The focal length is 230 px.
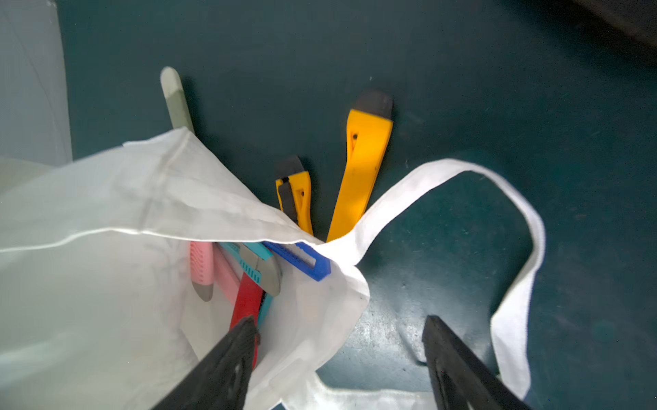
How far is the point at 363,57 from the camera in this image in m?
0.21

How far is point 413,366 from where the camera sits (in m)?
0.21

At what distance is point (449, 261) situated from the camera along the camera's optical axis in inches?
7.51

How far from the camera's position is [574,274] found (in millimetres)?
160

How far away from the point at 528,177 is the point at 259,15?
0.960 feet

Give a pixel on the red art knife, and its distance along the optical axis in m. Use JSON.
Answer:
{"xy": [247, 302], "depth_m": 0.240}

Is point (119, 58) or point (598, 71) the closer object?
point (598, 71)

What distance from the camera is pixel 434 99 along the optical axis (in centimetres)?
18.7

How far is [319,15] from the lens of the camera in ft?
0.73

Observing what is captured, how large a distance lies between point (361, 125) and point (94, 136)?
0.49m

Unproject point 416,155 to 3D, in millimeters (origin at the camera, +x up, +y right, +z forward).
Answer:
(37, 72, 196)

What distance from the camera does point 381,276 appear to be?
0.703 feet

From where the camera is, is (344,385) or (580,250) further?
(344,385)

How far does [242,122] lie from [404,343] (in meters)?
0.28

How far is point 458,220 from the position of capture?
0.611 feet

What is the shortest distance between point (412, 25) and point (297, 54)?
0.365 ft

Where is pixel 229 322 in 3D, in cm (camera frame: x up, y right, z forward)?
(-12.9, -11.8, 26.3)

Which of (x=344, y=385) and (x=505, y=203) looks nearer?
(x=505, y=203)
